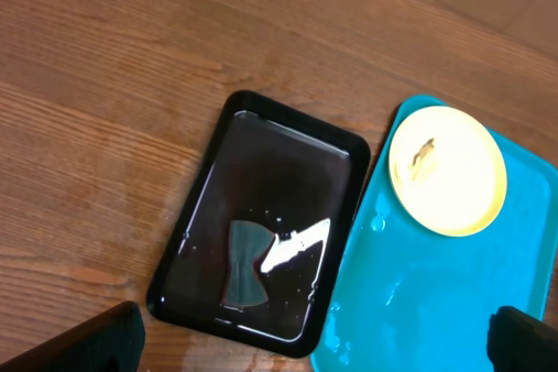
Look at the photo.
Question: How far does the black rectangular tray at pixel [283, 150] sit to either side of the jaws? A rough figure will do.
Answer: 4cm to the left.

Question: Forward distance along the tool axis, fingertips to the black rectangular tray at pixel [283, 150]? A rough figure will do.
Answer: 37cm.

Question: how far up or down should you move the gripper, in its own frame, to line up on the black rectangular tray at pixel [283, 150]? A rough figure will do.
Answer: 8cm down.

